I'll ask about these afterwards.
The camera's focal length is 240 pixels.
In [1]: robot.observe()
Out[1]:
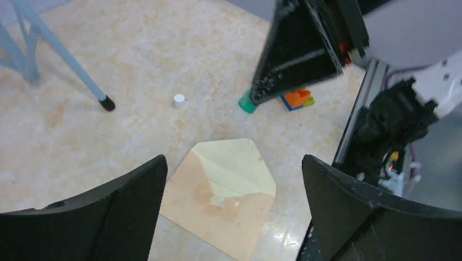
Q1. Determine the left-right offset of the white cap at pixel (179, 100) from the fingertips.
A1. That's 10.2 cm left.

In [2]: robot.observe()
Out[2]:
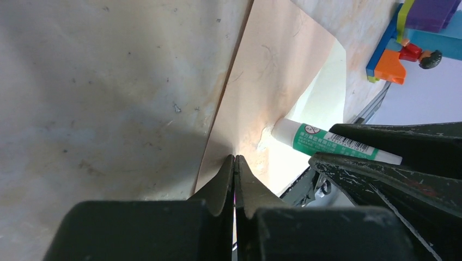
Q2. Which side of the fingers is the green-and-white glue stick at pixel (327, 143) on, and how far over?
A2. Around 5.6 cm right.

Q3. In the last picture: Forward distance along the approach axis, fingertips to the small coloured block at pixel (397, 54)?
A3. About 20.0 cm.

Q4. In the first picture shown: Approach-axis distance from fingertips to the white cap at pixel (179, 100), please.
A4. Roughly 24.1 cm.

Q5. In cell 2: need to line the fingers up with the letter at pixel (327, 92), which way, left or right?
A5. Right!

